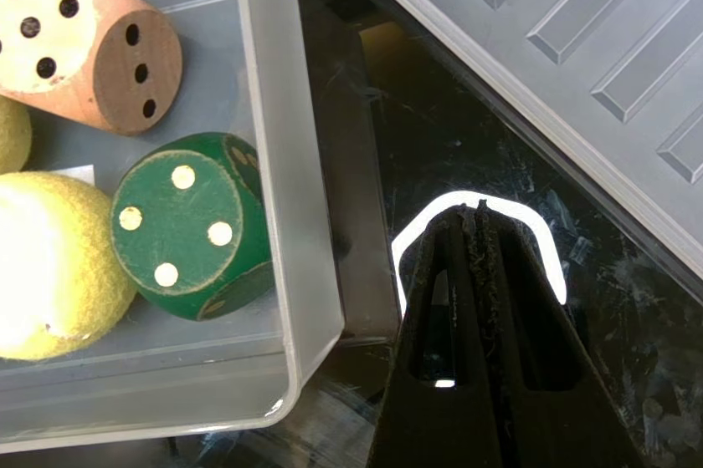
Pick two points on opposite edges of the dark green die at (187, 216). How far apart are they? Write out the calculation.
Actual span ≈ 5.7 cm
Opposite edges: (176, 141), (202, 319)
Span in the image = √((202 − 176)² + (319 − 141)²) = 180 px
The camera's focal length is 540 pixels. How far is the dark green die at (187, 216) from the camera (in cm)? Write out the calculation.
Distance from the camera = focal length × actual span / span in the image = 540 × 5.7 / 180 = 17.1 cm
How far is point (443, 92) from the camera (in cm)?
20.8
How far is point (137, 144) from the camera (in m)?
0.222
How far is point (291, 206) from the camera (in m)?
0.157
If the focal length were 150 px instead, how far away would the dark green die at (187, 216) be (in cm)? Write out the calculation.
Distance from the camera = focal length × actual span / span in the image = 150 × 5.7 / 180 = 4.8 cm
